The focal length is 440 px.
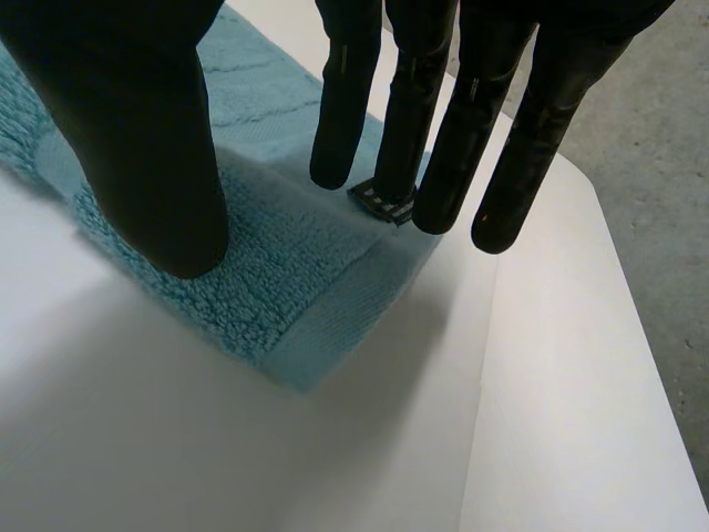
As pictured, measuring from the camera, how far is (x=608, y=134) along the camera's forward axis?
592 millimetres

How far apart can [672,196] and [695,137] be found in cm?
8.0

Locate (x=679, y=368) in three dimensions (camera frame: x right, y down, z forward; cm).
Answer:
(54.1, 17.4, 71.0)

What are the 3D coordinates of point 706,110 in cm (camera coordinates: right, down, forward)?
(44.6, -19.1, 54.3)

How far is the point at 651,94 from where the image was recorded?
55.4cm

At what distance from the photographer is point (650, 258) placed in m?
0.65

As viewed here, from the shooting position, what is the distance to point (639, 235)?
25.13 inches

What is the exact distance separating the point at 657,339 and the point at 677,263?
140mm

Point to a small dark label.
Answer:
(379, 203)

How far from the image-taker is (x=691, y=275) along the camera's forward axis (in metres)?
0.64

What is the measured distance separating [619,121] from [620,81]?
2.00 inches

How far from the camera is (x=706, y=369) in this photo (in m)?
0.69

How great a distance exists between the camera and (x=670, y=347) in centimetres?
69.9

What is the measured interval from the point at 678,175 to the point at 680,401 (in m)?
0.40

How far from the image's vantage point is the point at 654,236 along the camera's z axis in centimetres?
63.1
